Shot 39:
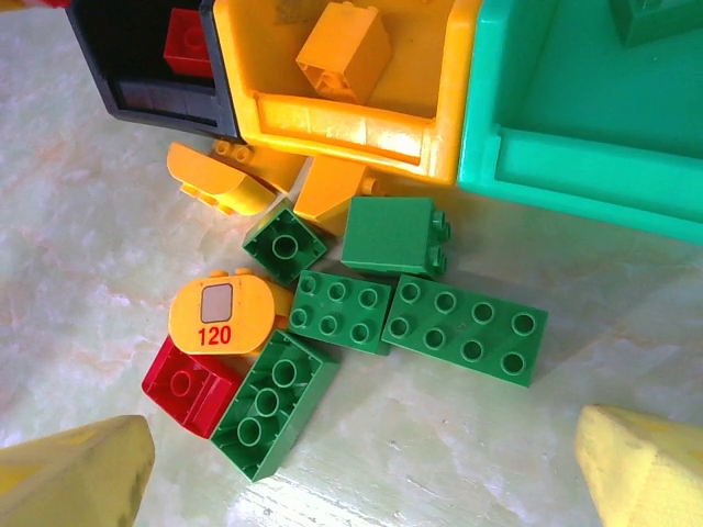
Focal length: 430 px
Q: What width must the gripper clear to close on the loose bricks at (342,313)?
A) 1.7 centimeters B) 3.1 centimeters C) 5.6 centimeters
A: B
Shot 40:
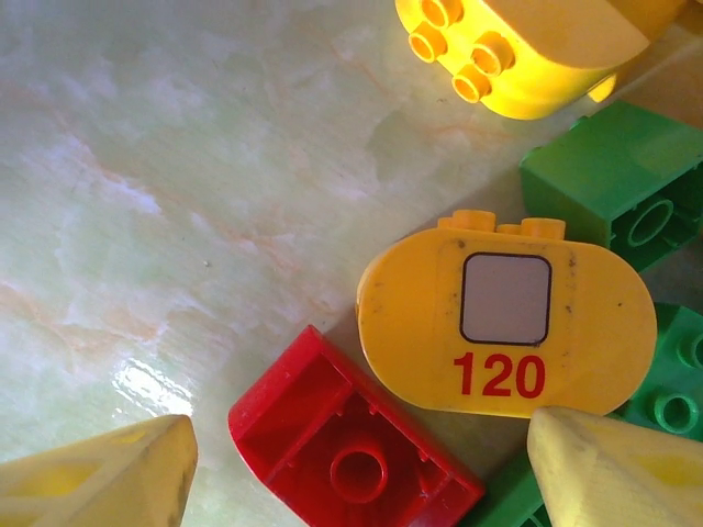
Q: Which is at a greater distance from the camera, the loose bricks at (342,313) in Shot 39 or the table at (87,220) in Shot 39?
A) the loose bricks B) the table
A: B
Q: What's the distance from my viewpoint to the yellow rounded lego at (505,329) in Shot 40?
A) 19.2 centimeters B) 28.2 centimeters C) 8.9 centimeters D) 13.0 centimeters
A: C
